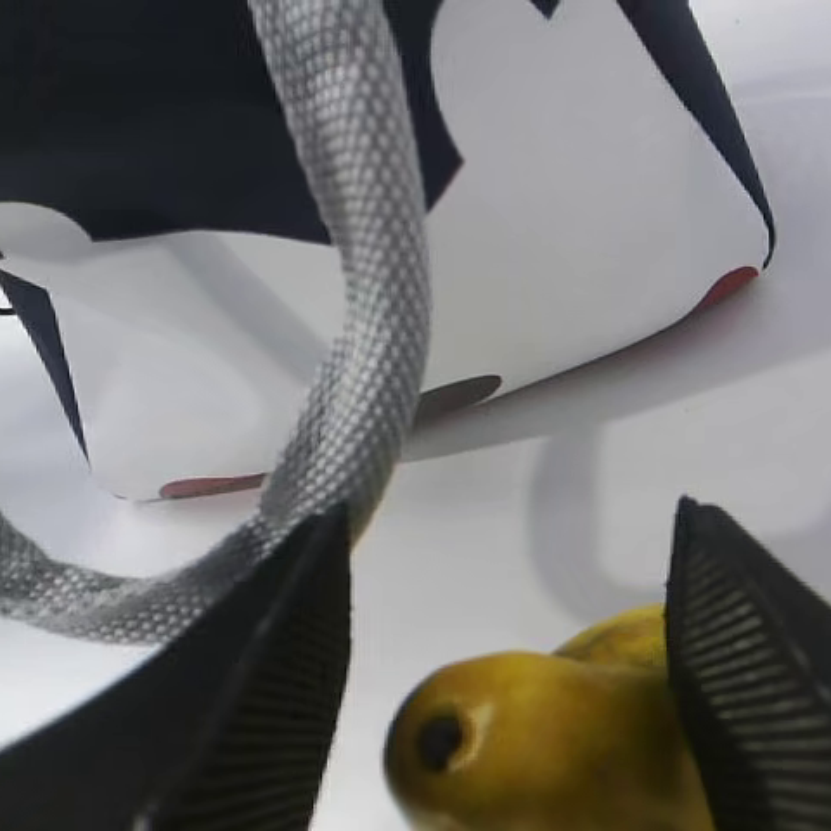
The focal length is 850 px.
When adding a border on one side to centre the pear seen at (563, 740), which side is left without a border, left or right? left
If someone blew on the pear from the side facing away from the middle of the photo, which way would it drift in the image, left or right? left
